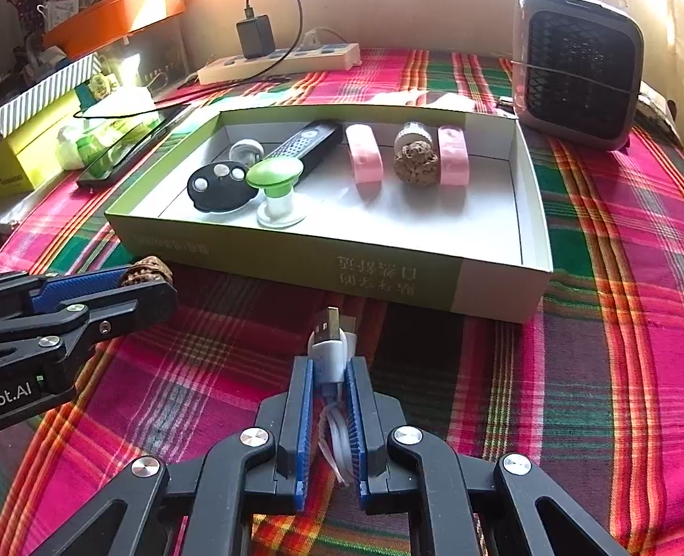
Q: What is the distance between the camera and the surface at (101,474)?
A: ~11.3 centimeters.
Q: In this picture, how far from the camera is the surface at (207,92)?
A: ~44.1 centimeters.
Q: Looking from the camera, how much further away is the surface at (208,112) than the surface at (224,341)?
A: ~21.2 centimeters.
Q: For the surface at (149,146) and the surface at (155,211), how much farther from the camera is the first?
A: ~9.9 centimeters.
